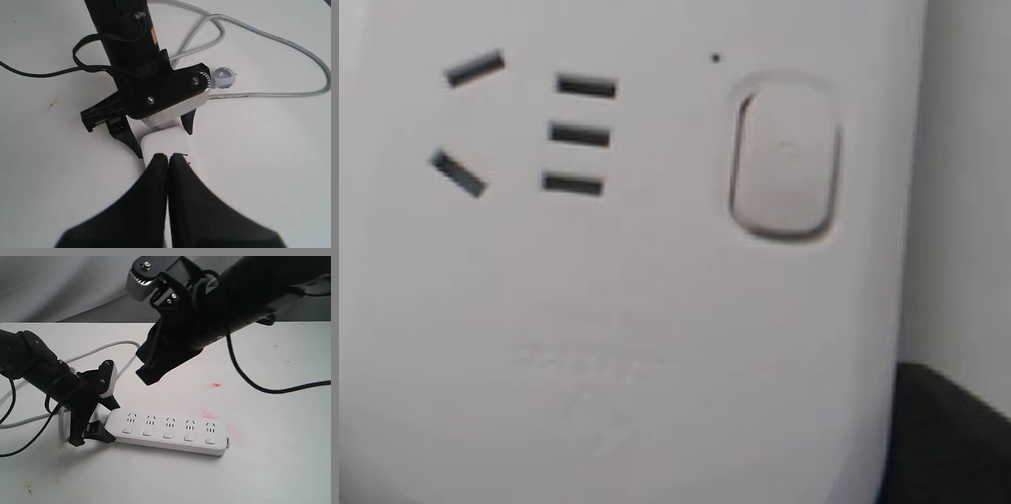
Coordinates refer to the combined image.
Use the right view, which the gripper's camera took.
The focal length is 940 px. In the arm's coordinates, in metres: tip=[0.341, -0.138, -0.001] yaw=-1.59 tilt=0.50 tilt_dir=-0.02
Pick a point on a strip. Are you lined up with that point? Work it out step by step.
Strip: pixel (611, 284)
Going straight down, the gripper lands at: (599, 473)
Gap right in the image ~ 0.002 m
Gap up in the image ~ 0.022 m
Image right, in the arm's axes = (cos(yaw), sin(yaw)) = (cos(-1.59), sin(-1.59)) = (-0.019, -1.000)
Image up, in the arm's axes = (-sin(yaw), cos(yaw)) = (1.000, -0.019)
Move = gap right * image right + gap up * image up = 0.002 * (-0.019, -1.000) + 0.022 * (1.000, -0.019) = (0.022, -0.002) m
Target = tip + move = (0.341, -0.138) + (0.022, -0.002) = (0.363, -0.140) m
Length of the move = sqrt(0.022**2 + (-0.002)**2) = 0.022 m
Lined up (within 0.02 m)? 0.022 >= 0.02, so no
